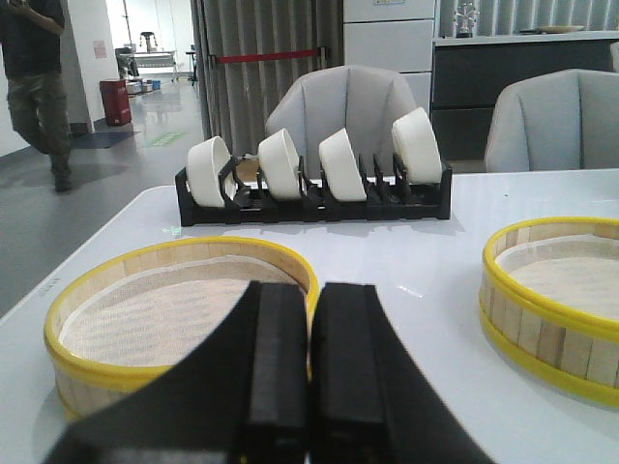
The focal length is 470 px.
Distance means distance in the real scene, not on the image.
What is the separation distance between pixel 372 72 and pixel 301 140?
324mm

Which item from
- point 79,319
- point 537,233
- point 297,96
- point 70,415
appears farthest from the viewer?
point 297,96

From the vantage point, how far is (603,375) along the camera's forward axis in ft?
1.130

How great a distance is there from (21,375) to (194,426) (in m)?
0.433

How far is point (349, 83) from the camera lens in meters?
1.597

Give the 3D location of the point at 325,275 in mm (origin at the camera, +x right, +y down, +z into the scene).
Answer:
(18, 77, 562)

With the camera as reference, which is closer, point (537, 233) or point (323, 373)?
point (323, 373)

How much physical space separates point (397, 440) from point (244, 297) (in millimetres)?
49

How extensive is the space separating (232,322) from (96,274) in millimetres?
399

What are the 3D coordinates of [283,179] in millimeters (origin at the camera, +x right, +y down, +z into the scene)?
(-39, -47, 705)

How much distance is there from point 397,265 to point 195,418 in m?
0.523

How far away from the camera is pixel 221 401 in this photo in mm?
71

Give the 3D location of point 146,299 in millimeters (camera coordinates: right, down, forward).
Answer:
(-160, 87, 467)

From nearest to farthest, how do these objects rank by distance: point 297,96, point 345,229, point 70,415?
point 70,415 < point 345,229 < point 297,96

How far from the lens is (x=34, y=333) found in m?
0.470

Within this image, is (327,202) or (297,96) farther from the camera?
(297,96)

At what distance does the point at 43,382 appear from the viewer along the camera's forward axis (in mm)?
403

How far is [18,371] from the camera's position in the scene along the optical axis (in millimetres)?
417

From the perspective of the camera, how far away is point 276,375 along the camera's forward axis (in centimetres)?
8.2

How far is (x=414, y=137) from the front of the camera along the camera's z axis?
2.258 ft

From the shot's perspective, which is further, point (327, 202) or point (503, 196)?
point (503, 196)

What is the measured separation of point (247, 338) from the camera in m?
0.090

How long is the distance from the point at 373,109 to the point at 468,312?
1.154m
